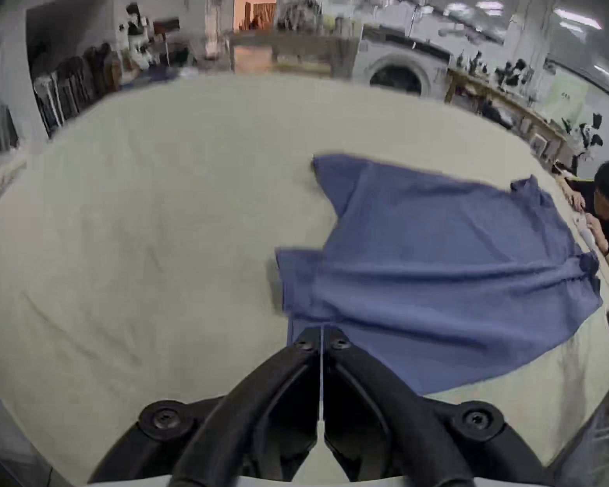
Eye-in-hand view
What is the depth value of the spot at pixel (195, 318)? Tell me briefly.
Close to 17.0 cm.
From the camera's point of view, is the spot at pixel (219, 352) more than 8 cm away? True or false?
true
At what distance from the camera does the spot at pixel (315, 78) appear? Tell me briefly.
I'd say 68.2 cm.
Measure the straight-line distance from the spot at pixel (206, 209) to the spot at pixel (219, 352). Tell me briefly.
15.6 cm
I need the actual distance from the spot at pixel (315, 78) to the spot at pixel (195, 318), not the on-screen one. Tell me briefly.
86.3 cm or so.
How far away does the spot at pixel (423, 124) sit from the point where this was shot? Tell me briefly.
It's 48.9 cm away.
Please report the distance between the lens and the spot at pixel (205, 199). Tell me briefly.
It's 24.9 cm away.
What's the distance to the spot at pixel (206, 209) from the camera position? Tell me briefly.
Approximately 24.0 cm.
